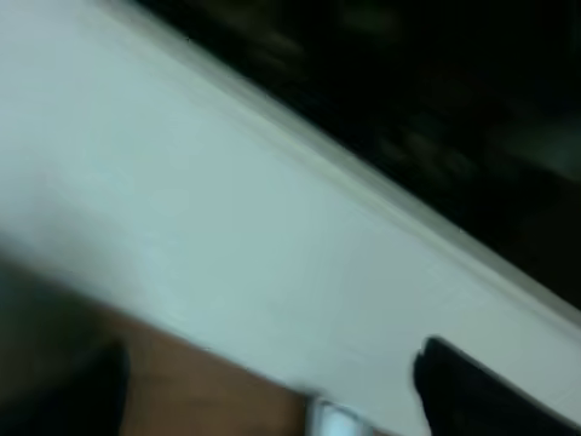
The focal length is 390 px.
> As seen in the photo, which lies farther from the camera: point column 392, row 345 or point column 69, row 395? Answer in a sentence.
Comparing how far point column 392, row 345 and point column 69, row 395 are from the camera, the farther is point column 392, row 345.
> Where along the depth axis is point column 4, row 323, counting from the camera? Answer in a sentence.
Relative to the camera, point column 4, row 323 sits at a depth of 0.47 m.
> 1 m — is point column 224, row 277 closer than that to the camera?
yes
